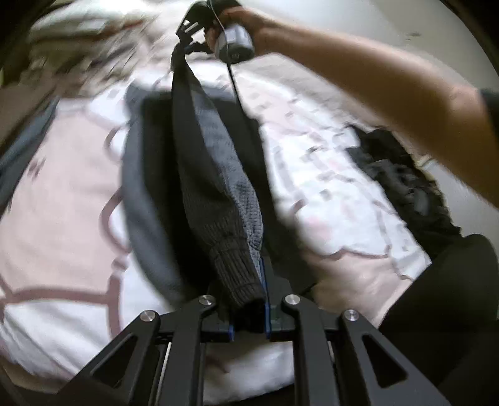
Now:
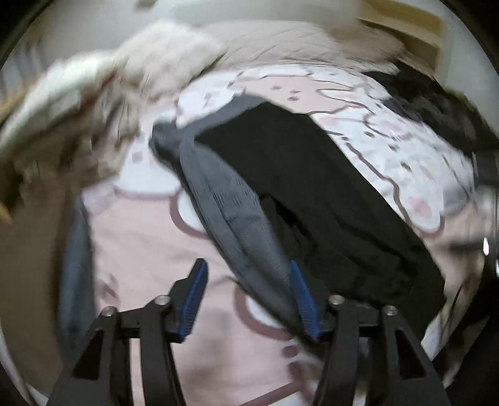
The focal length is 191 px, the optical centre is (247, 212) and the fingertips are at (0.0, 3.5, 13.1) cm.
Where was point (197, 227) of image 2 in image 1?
[117, 154]
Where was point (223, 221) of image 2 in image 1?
[136, 159]
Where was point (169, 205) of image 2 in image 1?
[108, 133]
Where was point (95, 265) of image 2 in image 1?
[38, 148]
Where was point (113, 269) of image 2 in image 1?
[47, 154]
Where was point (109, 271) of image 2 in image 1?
[45, 154]
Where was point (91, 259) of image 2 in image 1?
[38, 144]
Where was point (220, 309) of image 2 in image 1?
[91, 205]
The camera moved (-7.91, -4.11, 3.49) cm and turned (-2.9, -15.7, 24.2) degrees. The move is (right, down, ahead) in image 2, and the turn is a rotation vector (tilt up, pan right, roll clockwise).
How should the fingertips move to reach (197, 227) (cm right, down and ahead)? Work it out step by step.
In image 1: (117, 154)
Lens distortion: noticeable, but triangulation still works here
Corrected for the turn = (117, 154) rotated by (2.9, 15.7, -24.2) degrees = (169, 194)
Disparity in y = 194 - 227 = -33 px
Pixels from centre = 194 - 212 = -18 px
Depth = (focal length * move down - pixels from centre * move ahead) / disparity = (191 * (-4.11) - (-18) * 3.49) / (-33) = (-785.01 - (-62.82)) / (-33) = -722.19 / (-33) = 21.9 cm
Right of the camera = (x - centre x) * depth / focal length = (197 - 247) * 21.9 / 191 = -5.7 cm
Down from the camera = (y - centre y) * depth / focal length = (227 - 212) * 21.9 / 191 = 1.7 cm
From the fingertips = (right, down, depth) - fingertips = (-5.7, 1.7, 21.9) - (0.0, 3.5, 13.1) = (-5.7, -1.8, 8.8) cm
Is that point where the fingertips would close? no
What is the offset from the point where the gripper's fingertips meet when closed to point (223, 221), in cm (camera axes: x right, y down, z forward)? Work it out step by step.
In image 1: (136, 159)
Lens distortion: too large to triangulate
Depth: about 18.3 cm
Right of the camera = (x - centre x) * depth / focal length = (223 - 247) * 18.3 / 191 = -2.3 cm
Down from the camera = (y - centre y) * depth / focal length = (221 - 212) * 18.3 / 191 = 0.9 cm
From the fingertips = (right, down, depth) - fingertips = (-2.3, 0.9, 18.3) - (0.0, 3.5, 13.1) = (-2.3, -2.6, 5.2) cm
Is that point where the fingertips would close? no
